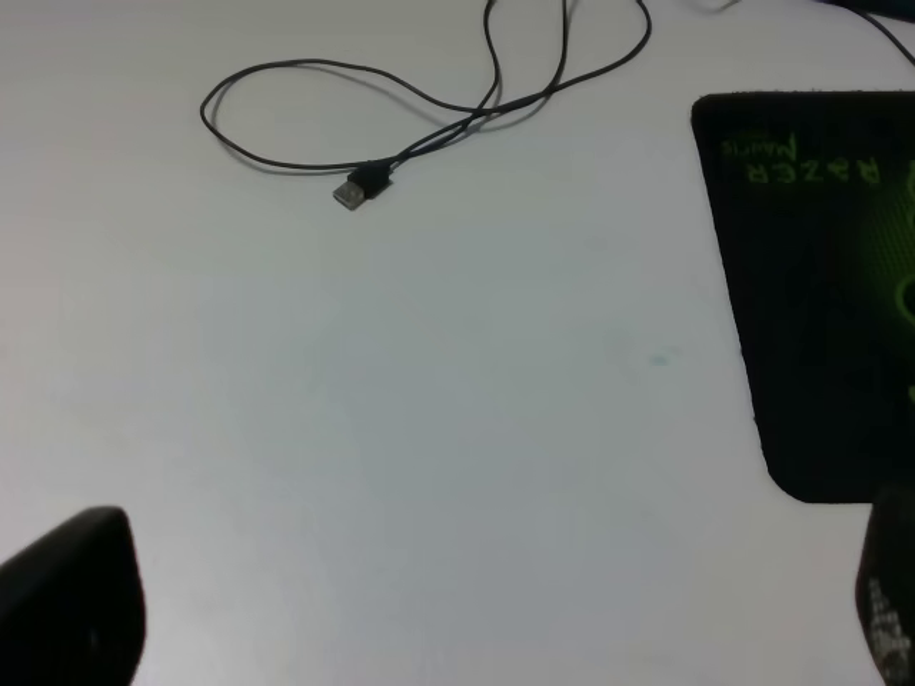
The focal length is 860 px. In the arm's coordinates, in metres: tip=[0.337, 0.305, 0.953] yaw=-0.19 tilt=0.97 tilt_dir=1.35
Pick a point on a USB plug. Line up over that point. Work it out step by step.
USB plug: pixel (355, 189)
Where the gripper would land: below the picture
Offset right in the picture ≈ -0.051 m
Offset up in the picture ≈ 0.274 m
Picture right, in the arm's axes = (cos(yaw), sin(yaw)) = (cos(-0.19), sin(-0.19)) = (0.982, -0.189)
Picture up, in the arm's axes = (-sin(yaw), cos(yaw)) = (0.189, 0.982)
Move = offset right * picture right + offset up * picture up = -0.051 * (0.982, -0.189) + 0.274 * (0.189, 0.982) = (0.002, 0.279) m
Goal = tip + move = (0.337, 0.305) + (0.002, 0.279) = (0.339, 0.584) m
Distance to move = sqrt(0.002^2 + 0.279^2) = 0.279 m
Lined up already (within 0.02 m)? 0.279 >= 0.02, so no
